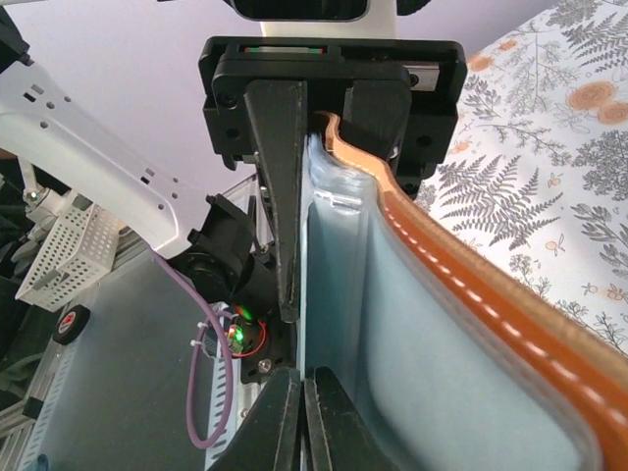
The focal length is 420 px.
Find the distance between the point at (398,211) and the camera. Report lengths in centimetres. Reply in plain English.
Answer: Depth: 8.1 centimeters.
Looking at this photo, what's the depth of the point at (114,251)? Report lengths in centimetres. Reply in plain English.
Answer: 88.4 centimeters, roughly.
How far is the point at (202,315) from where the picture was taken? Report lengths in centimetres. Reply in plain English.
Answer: It's 57.3 centimeters away.
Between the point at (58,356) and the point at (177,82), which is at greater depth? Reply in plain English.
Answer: That's the point at (58,356).
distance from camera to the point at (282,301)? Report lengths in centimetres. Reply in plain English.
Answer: I'd estimate 12.6 centimeters.
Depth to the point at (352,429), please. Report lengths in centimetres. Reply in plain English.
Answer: Close to 6.4 centimeters.
